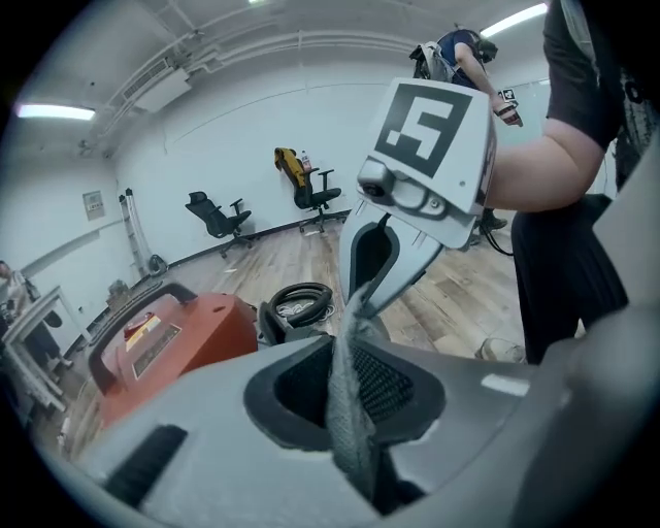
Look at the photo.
**Question:** How far is point 276,275 from where the picture was taken, in metres?
**Answer:** 1.11 m

**Question:** Of point 192,268 and point 266,265, which has the smaller depth?
**Answer:** point 266,265

**Question:** What's the depth to point 221,139, in metres?
**Answer:** 1.74 m

**Question:** how far is point 306,290 from point 221,139 in real life
(Unit: metres)
**Answer:** 2.78 m

